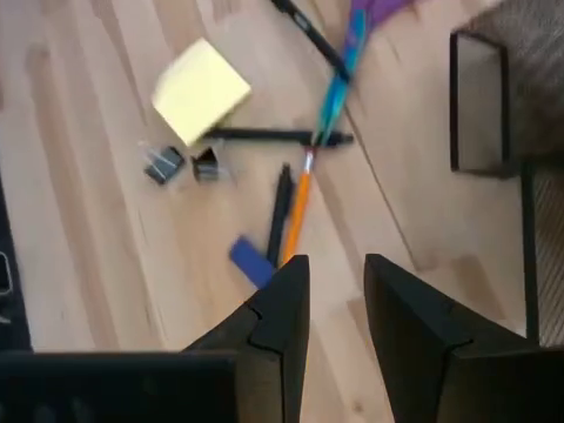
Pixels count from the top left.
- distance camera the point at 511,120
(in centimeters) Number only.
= 26.3
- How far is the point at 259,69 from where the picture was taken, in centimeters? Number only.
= 34.3
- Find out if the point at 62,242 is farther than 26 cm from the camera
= Yes.
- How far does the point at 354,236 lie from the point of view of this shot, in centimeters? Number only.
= 29.7
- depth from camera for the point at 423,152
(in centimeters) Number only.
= 28.7
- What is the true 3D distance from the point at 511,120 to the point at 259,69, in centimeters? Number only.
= 21.2
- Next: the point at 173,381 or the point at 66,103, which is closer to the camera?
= point at 173,381
